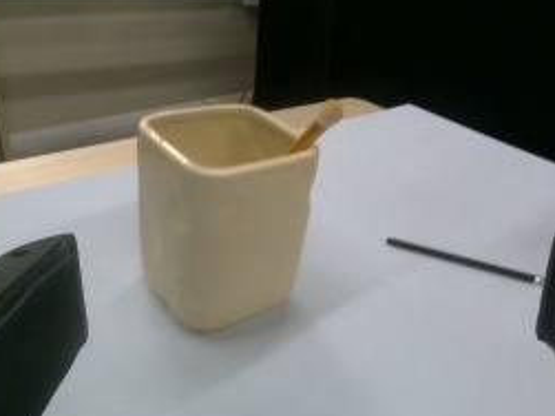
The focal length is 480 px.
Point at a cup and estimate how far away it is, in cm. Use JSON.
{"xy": [226, 186], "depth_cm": 22.7}
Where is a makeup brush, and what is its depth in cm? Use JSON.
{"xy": [330, 113], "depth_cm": 24.9}
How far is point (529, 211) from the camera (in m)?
0.46
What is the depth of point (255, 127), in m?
0.30
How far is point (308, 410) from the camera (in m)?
0.25
